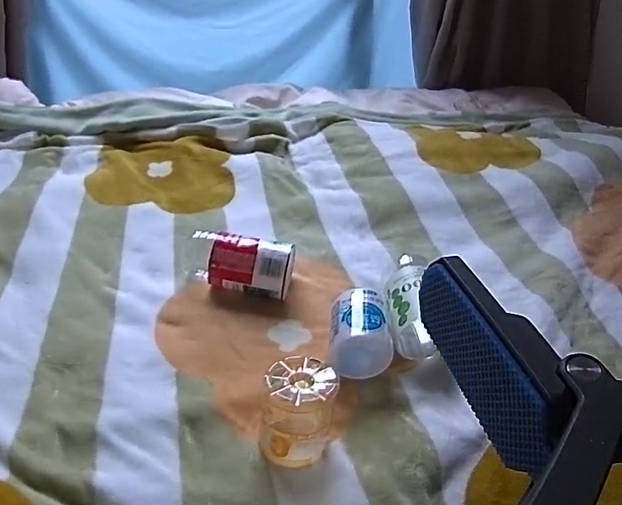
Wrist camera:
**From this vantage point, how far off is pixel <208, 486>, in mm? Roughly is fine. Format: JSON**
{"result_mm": 382}

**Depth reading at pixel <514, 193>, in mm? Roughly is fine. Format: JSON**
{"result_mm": 783}

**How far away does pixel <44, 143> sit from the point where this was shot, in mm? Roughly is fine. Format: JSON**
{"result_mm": 837}

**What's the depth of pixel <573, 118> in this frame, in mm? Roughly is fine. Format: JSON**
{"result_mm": 1156}

